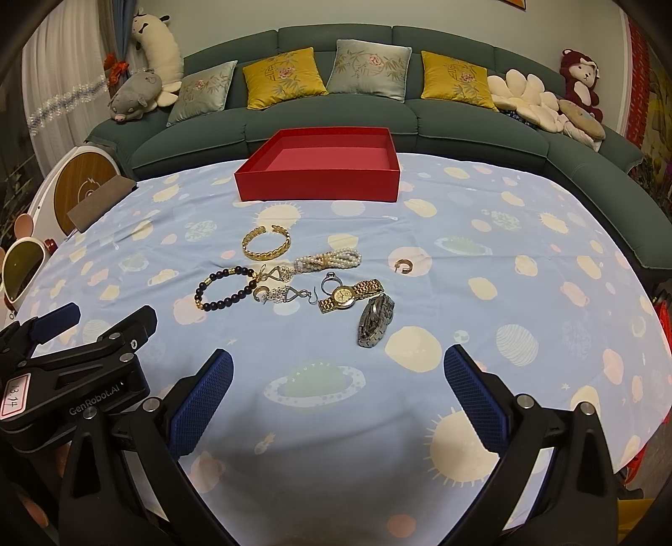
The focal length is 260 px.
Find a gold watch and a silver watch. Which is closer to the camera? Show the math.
Gold watch: at (350, 295), depth ~ 23.5 cm
Silver watch: at (374, 320), depth ~ 20.9 cm
Depths: 20.9 < 23.5
Closer: silver watch
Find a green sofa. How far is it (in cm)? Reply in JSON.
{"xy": [336, 114], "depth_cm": 89.4}
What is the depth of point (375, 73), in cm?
101.5
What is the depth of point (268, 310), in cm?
23.3
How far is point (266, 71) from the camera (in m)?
1.040
